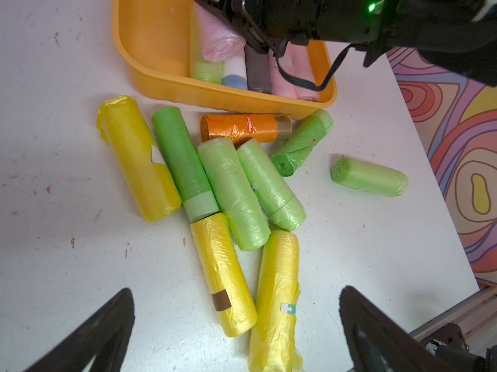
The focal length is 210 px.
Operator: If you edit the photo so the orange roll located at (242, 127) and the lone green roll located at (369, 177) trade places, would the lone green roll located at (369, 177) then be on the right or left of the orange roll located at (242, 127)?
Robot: Left.
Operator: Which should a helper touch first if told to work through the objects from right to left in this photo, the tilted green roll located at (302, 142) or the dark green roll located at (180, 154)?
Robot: The tilted green roll.
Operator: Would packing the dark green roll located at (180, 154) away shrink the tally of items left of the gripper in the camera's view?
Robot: Yes.
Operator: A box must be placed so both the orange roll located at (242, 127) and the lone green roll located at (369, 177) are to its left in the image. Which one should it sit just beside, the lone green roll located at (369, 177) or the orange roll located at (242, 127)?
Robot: The lone green roll.
